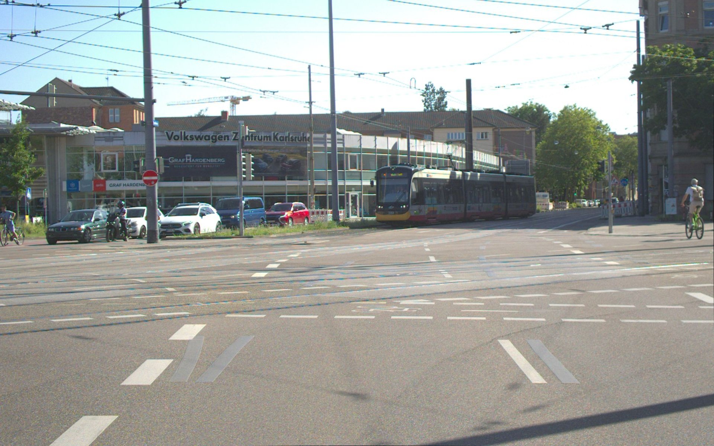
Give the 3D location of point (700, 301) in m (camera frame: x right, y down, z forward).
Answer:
(5.04, 1.20, 18.57)

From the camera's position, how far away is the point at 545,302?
1828 centimetres

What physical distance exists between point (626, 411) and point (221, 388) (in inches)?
131

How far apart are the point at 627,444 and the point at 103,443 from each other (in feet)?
11.3

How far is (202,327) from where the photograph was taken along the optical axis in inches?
589

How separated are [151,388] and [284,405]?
1.45 metres

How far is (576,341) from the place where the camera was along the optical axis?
45.8 ft

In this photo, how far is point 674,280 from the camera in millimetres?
22123

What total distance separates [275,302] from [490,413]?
9167mm

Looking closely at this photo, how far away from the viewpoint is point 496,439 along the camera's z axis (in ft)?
27.8

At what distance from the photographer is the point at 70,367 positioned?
1183 cm

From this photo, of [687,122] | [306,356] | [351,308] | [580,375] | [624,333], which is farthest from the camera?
[687,122]

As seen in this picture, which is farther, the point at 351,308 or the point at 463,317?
the point at 351,308

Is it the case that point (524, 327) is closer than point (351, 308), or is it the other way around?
point (524, 327)

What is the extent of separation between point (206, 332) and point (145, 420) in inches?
215

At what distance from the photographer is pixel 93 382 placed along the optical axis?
10940mm

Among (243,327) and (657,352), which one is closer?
(657,352)

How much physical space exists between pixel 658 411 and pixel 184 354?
16.5 feet

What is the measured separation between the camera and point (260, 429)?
883 cm

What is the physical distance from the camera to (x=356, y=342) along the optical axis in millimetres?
13587

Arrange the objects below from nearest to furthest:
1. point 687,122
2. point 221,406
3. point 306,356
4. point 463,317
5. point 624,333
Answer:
point 221,406 < point 306,356 < point 624,333 < point 463,317 < point 687,122

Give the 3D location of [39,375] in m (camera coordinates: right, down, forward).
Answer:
(-2.80, 1.38, 11.33)

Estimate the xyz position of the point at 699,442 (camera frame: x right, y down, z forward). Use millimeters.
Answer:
(2285, 1474, 8453)
